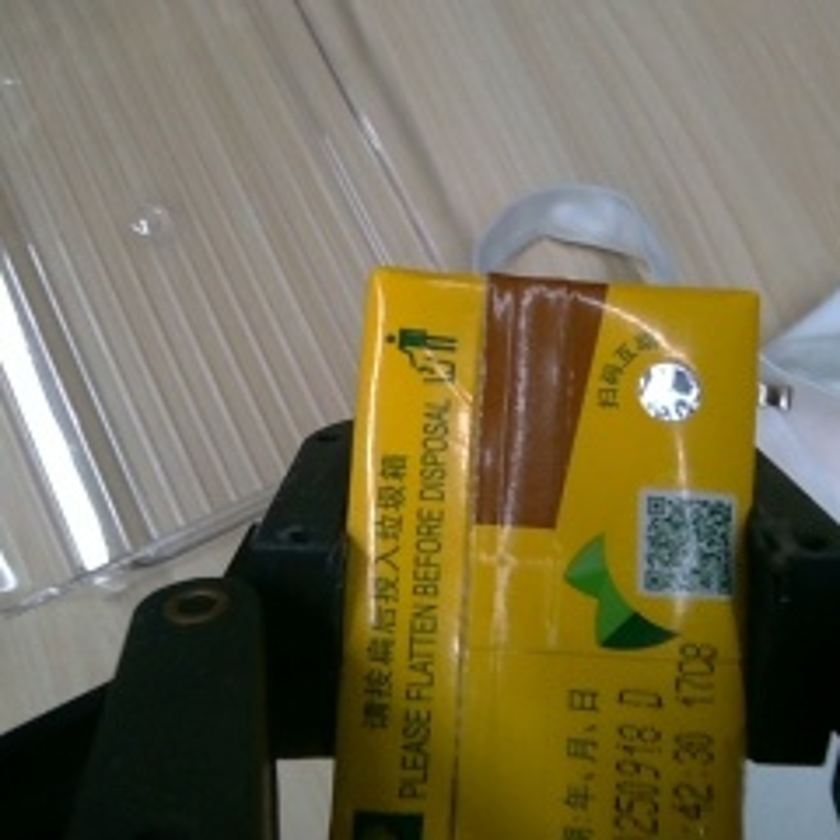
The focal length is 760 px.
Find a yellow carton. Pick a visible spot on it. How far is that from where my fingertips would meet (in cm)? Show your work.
Where the fingertips would meet: pixel (507, 463), depth ≈ 11.2 cm
Yellow carton: pixel (558, 404), depth ≈ 7.7 cm
Ahead = object depth - fingertip depth = 7.7 - 11.2 = -3.5 cm
Right of the fingertips ≈ 0.2 cm
Down from the fingertips ≈ -0.8 cm
Straight-line distance = √(ahead² + right² + down²) = √((-3.5)² + 0.2² + (-0.8)²) = 3.6 cm
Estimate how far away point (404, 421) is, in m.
0.077
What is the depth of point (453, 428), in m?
0.077
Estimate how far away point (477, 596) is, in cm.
7.5
